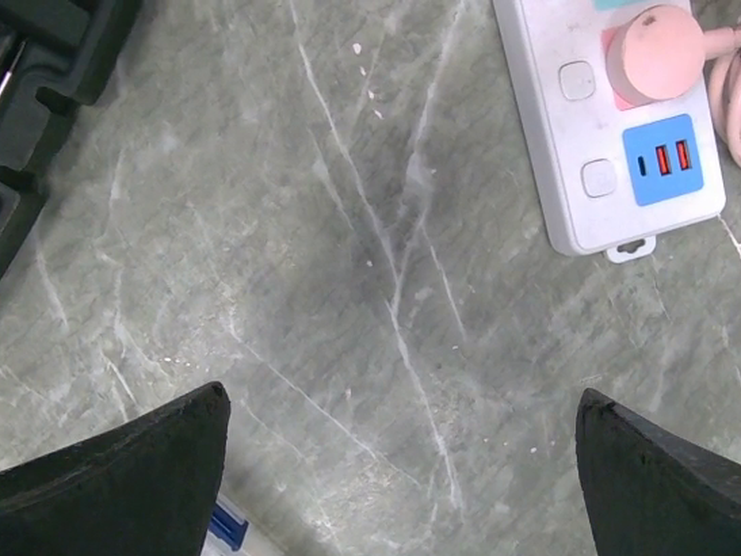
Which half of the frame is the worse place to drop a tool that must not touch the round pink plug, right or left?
Right.
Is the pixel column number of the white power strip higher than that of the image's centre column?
Yes.
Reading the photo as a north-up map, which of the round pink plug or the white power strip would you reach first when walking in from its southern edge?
The white power strip.
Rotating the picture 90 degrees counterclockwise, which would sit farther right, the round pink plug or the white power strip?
The white power strip.
